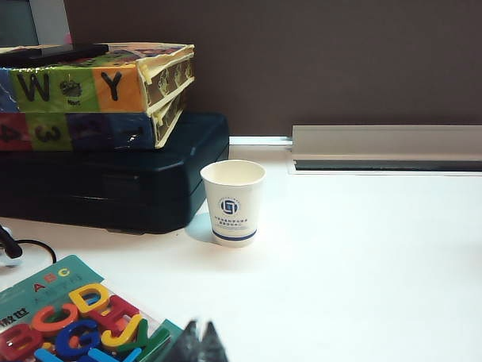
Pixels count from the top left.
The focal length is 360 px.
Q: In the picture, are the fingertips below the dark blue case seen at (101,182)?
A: yes
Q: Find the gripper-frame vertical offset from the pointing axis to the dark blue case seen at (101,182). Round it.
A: down by 12 centimetres
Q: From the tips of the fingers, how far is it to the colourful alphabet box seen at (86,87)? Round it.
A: approximately 39 centimetres
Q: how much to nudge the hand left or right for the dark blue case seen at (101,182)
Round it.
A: left by 15 centimetres
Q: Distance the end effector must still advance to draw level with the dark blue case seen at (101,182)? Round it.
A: approximately 32 centimetres
